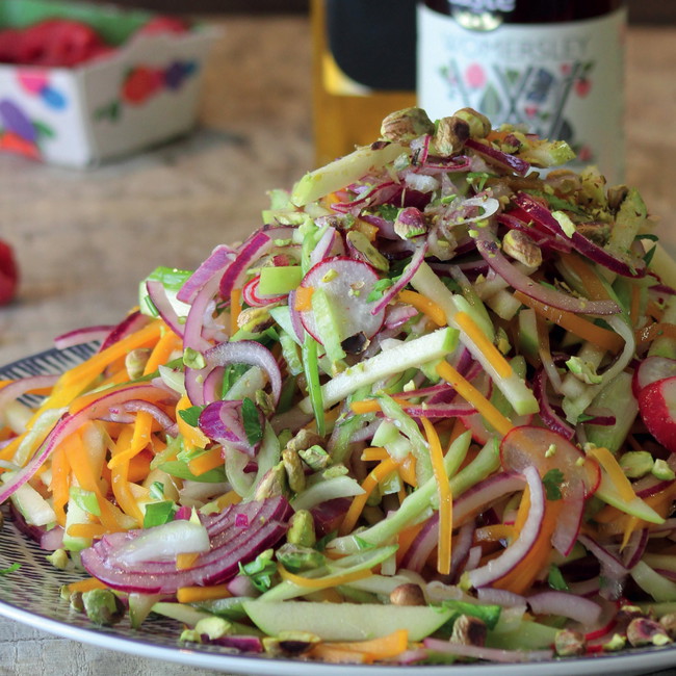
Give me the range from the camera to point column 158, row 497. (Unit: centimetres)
49.4 cm
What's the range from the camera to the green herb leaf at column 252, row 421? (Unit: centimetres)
48.1 cm
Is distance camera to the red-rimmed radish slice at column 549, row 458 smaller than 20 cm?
nope
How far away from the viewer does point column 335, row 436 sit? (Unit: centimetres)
48.4 cm
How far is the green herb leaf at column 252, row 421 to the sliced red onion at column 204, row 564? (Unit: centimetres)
4.4 cm
